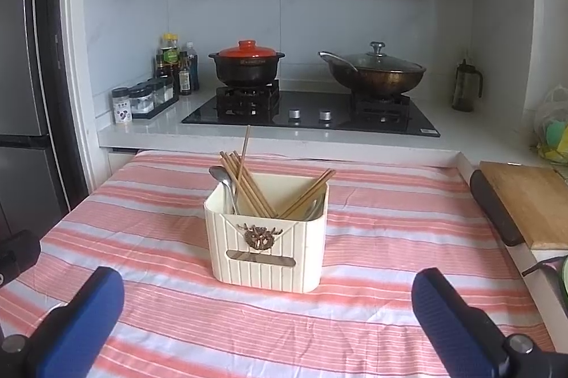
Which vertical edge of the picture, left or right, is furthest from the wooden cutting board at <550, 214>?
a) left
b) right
a) left
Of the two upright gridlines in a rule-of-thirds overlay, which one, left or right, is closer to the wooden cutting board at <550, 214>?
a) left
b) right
b) right
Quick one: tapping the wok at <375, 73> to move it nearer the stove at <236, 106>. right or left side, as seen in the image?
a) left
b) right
b) right
